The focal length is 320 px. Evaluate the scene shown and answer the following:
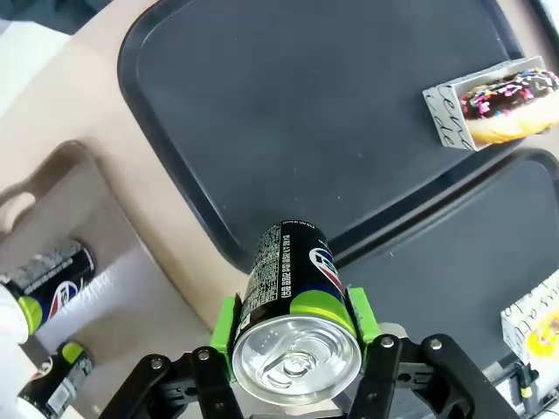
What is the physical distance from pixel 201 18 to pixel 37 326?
278 mm

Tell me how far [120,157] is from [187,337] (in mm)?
187

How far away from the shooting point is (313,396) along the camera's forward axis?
0.356ft

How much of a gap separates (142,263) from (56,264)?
0.274ft

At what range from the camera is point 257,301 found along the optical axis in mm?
117

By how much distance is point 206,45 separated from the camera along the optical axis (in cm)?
22.8

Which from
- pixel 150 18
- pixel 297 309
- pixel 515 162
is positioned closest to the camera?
pixel 297 309

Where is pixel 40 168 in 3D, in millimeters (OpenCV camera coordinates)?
(-221, -41, 232)

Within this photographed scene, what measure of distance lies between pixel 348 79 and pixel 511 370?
68.6cm

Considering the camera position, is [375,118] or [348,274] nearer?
[375,118]

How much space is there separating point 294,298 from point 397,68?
214mm

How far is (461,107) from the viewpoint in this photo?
191mm

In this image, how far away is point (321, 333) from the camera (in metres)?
0.10

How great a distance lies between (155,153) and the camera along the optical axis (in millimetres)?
253

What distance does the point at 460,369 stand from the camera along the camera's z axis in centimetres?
8.1

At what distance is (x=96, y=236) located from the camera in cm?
27.1

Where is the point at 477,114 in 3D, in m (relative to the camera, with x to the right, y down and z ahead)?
(0.136, -0.068, 0.181)

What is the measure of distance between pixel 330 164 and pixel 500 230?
0.633ft

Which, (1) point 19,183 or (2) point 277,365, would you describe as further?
(1) point 19,183

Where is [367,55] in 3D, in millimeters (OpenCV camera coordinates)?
(71, -128, 229)

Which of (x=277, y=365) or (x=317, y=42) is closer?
(x=277, y=365)

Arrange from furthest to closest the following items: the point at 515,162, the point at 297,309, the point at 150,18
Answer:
the point at 515,162, the point at 150,18, the point at 297,309

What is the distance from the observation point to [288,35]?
0.23m
